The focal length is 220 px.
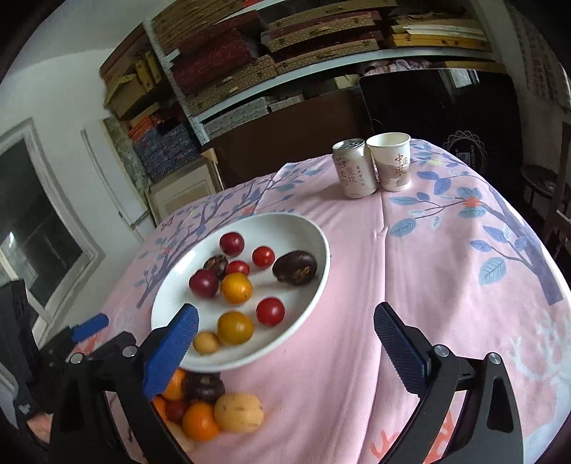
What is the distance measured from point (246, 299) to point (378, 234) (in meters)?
0.18

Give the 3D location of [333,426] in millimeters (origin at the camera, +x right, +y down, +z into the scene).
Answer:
(36, 139, 122)

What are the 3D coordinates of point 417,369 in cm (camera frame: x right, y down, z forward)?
(4.8, 4.6, 6.1)

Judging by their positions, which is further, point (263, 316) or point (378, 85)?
point (378, 85)

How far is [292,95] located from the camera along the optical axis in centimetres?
102.2

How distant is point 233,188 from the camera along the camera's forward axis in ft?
2.02

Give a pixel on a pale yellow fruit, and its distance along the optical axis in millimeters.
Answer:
[239, 412], 133 millimeters

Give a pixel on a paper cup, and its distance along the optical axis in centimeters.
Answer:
[390,160], 28.4 centimeters

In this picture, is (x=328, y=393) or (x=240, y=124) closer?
(x=328, y=393)

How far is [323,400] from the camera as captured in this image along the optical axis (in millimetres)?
144

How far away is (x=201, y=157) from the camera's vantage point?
1133 mm

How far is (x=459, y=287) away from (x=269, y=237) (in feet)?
0.86

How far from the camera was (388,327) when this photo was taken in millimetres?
90

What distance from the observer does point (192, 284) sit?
264 mm

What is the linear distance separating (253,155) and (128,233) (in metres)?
1.01

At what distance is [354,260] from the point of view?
25.0 cm

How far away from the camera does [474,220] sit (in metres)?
0.19

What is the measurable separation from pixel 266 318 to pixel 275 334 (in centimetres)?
1.8

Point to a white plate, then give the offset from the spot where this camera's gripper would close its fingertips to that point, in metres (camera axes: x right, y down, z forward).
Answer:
(314, 235), offset (0.033, -0.046, 0.140)

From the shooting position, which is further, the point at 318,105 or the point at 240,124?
the point at 240,124

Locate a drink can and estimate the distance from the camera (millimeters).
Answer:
(354, 167), 313 millimeters
